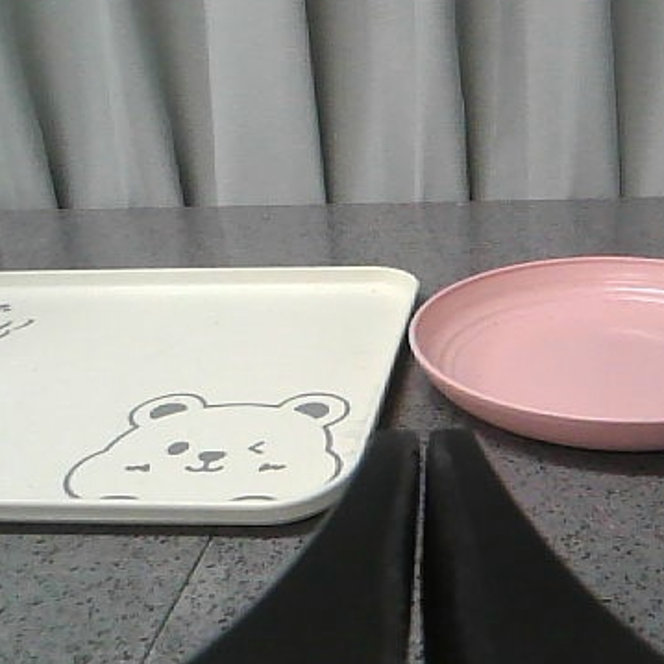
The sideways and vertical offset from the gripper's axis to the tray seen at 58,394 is 18.1 cm to the left and 15.5 cm down.
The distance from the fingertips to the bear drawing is 30.6 cm.
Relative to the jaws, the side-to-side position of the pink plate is 10.7 cm to the right.
